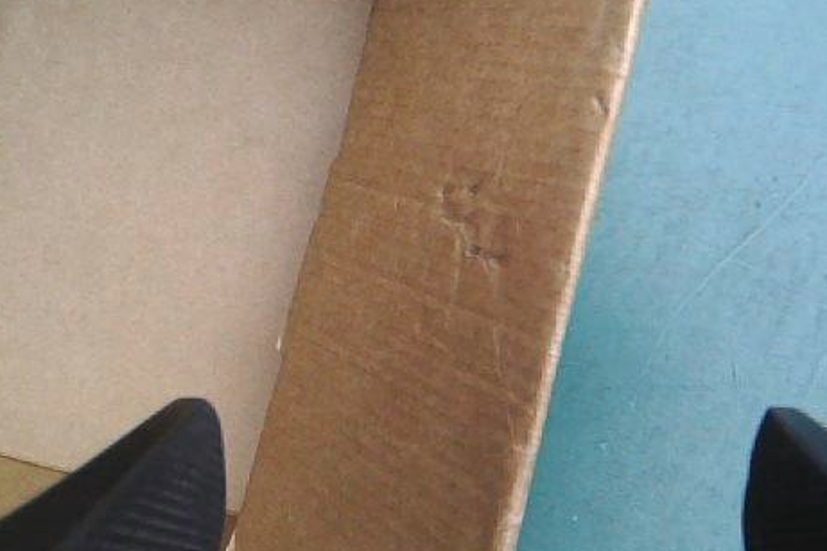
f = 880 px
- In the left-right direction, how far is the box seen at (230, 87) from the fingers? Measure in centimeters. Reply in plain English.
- To line the gripper up with the box seen at (230, 87), it needs to move 8.2 cm left.
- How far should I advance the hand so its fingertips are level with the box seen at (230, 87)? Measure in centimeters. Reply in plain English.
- The forward distance from the fingertips along the gripper's pointing direction to the box seen at (230, 87) is 18.3 cm.
